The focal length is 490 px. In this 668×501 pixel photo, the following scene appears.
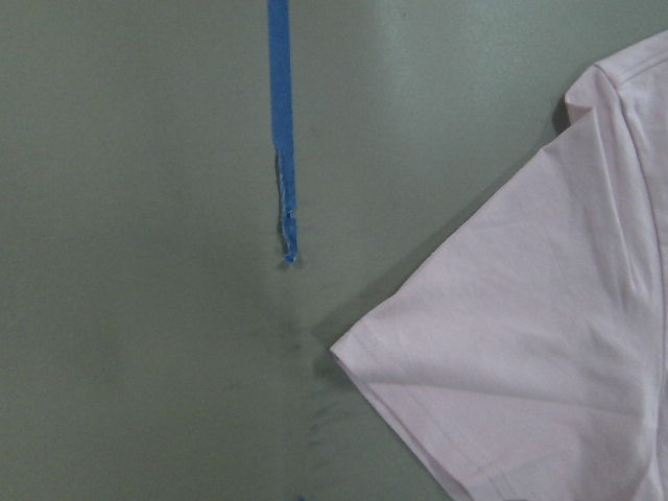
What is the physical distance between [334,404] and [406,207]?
101 millimetres

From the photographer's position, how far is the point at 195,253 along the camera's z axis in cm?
22.0

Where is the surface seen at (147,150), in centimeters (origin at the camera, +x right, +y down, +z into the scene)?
(-8.4, -4.6, 21.9)

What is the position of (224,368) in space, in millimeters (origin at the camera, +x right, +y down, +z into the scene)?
(-49, 52, 218)

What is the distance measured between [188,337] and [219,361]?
0.02m

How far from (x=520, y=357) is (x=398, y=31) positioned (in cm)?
17.5

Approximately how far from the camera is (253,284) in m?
0.22

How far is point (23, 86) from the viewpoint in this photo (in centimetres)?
21.2

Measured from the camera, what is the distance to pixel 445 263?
238 mm

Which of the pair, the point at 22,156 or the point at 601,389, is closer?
the point at 22,156

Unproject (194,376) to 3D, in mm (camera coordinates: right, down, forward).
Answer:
(-62, 55, 216)

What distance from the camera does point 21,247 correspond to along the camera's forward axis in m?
0.21

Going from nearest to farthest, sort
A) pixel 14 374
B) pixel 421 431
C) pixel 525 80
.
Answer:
pixel 14 374 → pixel 421 431 → pixel 525 80

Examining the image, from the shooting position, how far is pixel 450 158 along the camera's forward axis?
24.5cm

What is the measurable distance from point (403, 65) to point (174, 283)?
154mm

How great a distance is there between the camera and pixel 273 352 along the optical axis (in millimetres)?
223

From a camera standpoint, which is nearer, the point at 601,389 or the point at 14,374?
the point at 14,374

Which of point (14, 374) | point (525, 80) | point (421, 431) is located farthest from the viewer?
point (525, 80)

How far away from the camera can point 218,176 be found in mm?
224

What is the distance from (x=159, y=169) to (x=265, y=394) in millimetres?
113

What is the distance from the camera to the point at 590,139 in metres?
0.26

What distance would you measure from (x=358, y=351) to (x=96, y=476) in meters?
0.12

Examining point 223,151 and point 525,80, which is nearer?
point 223,151
